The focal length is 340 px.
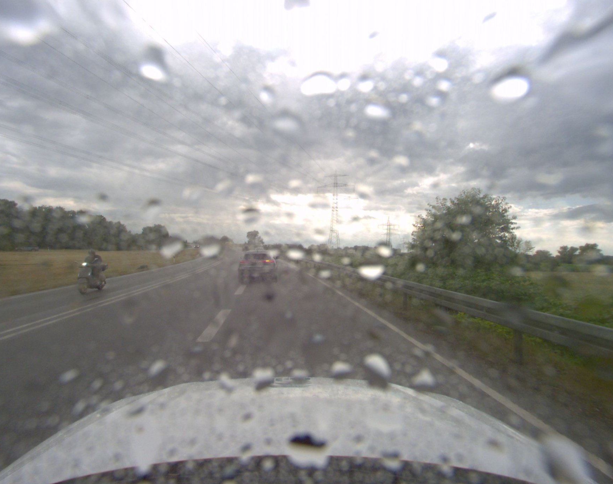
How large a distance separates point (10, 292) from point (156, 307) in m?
8.98

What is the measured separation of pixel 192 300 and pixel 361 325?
232 inches

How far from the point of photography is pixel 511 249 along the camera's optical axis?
15064 mm

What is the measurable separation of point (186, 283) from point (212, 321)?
9.03 metres

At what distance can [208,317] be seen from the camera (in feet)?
25.1

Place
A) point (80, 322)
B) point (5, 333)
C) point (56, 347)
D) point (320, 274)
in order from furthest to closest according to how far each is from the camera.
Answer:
point (320, 274)
point (80, 322)
point (5, 333)
point (56, 347)

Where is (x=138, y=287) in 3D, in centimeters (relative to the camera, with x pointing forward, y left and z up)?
(1417, 730, -195)

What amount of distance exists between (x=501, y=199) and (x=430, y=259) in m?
3.97

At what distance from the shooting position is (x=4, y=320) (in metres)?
7.40

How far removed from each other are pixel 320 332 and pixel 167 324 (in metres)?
3.30

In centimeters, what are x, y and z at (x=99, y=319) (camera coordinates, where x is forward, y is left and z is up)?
(756, 485, -179)

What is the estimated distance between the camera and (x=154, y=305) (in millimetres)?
9516

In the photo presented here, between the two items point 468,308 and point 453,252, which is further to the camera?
point 453,252

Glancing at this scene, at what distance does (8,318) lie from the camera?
7513mm

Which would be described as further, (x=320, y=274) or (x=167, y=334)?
(x=320, y=274)

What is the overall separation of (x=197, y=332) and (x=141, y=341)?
40.1 inches

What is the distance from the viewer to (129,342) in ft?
18.7

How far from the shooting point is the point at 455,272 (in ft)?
41.1

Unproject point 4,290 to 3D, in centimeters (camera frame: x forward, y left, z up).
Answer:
(1432, 1370, -217)

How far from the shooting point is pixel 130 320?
7.51m

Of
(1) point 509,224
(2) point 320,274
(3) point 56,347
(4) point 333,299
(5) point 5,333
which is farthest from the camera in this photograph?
(2) point 320,274

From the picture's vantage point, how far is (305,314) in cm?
808

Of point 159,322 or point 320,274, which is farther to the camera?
point 320,274
